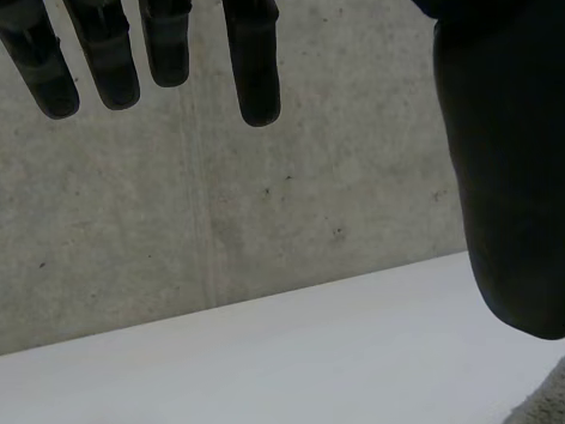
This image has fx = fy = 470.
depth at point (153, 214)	61 cm
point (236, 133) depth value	65 cm
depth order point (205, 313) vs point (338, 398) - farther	point (205, 313)
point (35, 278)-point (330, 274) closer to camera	point (35, 278)
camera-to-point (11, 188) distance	53 cm
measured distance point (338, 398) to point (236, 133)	39 cm
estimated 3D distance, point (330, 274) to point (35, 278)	42 cm
